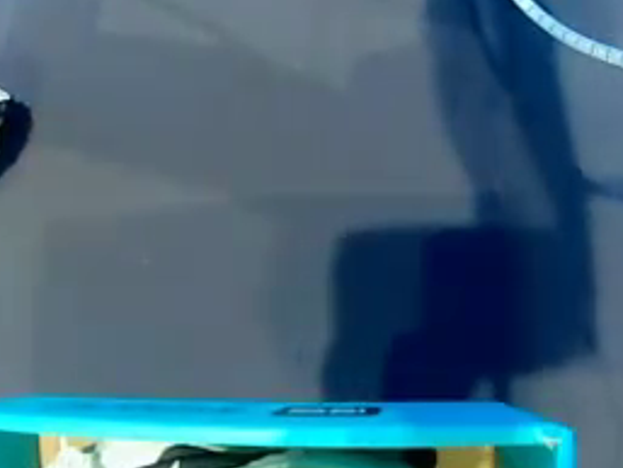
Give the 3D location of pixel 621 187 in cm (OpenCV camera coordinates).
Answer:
(22.8, -4.4, 33.4)

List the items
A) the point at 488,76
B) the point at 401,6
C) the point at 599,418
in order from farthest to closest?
the point at 401,6, the point at 488,76, the point at 599,418

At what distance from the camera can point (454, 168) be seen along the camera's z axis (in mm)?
358

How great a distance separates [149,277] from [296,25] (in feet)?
0.777

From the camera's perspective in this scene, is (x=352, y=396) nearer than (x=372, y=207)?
Yes

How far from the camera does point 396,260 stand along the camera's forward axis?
0.347 meters

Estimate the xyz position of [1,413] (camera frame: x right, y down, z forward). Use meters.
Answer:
(-0.168, 0.084, 0.224)

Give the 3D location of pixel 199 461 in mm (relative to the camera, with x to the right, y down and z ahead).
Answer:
(-68, 128, 271)

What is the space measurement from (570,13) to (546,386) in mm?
318

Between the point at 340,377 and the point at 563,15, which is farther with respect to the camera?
the point at 563,15

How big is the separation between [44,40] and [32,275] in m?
0.259

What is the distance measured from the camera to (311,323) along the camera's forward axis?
1.134 ft

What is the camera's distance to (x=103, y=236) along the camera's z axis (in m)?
0.393

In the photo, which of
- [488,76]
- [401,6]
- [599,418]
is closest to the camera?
[599,418]

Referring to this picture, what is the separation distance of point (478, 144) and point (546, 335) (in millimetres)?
147

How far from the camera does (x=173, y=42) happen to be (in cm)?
43.3

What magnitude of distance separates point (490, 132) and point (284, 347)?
0.216m

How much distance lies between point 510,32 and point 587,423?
0.312 metres

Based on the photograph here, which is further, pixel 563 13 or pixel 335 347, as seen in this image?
pixel 563 13

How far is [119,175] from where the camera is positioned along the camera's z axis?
405 mm

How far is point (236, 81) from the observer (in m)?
0.408

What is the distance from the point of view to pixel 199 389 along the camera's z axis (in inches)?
13.67

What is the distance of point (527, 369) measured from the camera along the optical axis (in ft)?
1.026
